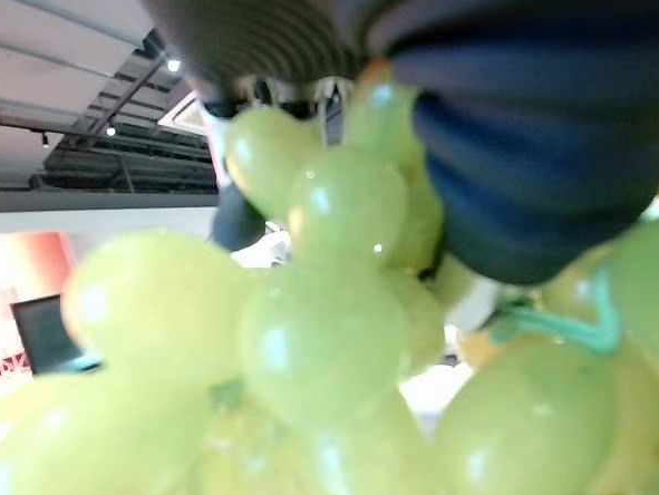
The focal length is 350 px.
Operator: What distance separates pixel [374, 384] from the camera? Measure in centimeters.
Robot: That's 6.1 cm.
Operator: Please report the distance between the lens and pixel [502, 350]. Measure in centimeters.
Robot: Looks like 8.0 cm.
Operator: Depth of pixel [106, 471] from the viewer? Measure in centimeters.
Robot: Roughly 5.6 cm.
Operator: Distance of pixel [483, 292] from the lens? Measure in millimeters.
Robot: Roughly 74 mm.
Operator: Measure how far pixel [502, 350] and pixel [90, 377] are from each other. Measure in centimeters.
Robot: About 8.5 cm.
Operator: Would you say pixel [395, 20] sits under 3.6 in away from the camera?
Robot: Yes
